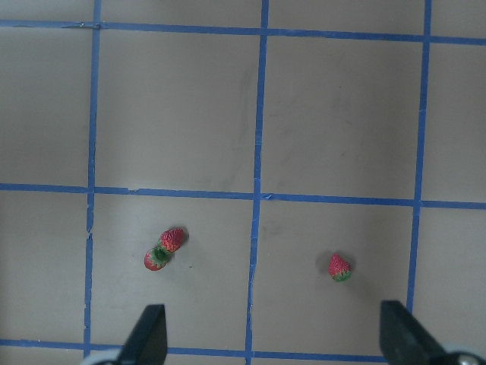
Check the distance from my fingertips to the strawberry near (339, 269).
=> 360 millimeters
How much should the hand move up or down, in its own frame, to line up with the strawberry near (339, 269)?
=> down by 97 millimeters
